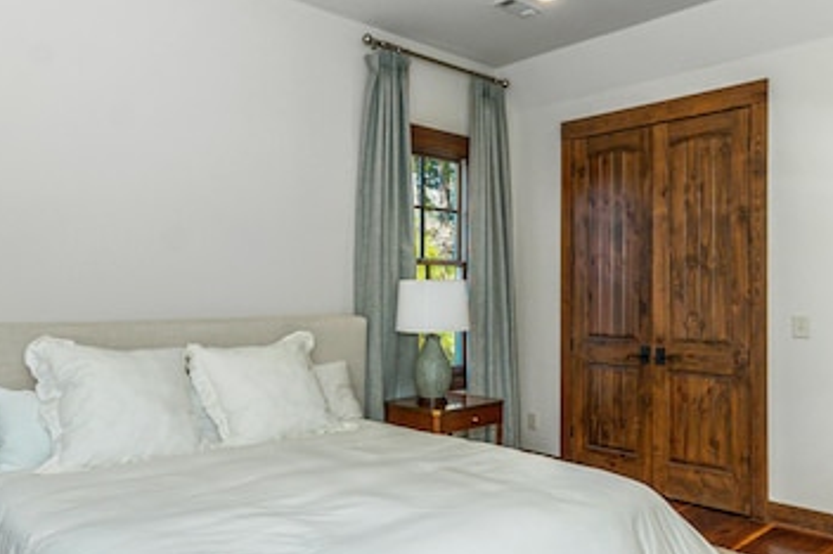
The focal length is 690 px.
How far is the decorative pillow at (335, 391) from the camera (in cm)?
333.2
